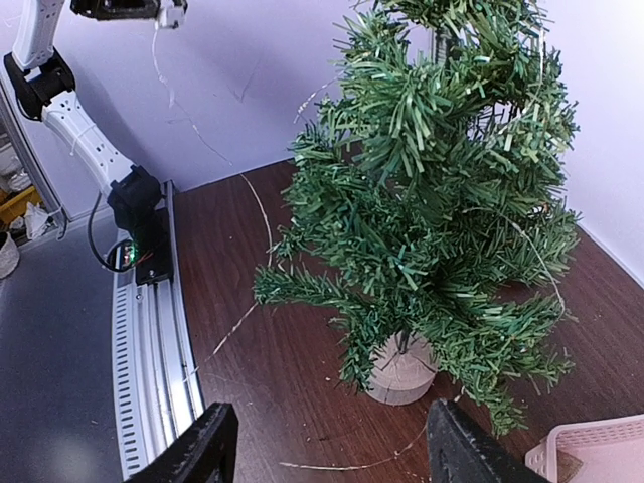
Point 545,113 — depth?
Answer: Approx. 4.6 inches
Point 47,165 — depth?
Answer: Approx. 22.6 inches
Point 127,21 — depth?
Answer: Approx. 19.2 inches
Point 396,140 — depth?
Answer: Approx. 4.9 inches
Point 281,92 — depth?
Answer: Approx. 28.6 inches
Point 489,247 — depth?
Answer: Approx. 9.2 inches
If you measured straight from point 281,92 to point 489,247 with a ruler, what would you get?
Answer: Approx. 25.2 inches
